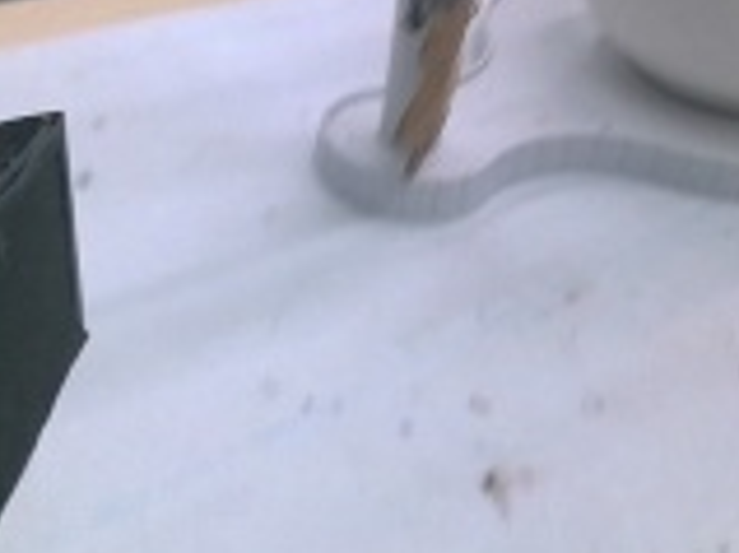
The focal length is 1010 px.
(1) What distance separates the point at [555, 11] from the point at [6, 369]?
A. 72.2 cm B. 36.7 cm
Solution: B.
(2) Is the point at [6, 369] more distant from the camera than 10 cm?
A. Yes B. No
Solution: B.
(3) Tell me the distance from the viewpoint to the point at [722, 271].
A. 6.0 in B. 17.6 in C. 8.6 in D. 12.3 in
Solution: D.
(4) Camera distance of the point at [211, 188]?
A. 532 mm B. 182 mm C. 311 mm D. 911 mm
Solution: C.
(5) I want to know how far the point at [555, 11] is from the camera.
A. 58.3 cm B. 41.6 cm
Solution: B.
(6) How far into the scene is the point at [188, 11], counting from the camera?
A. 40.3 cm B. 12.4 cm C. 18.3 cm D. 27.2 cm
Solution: A.
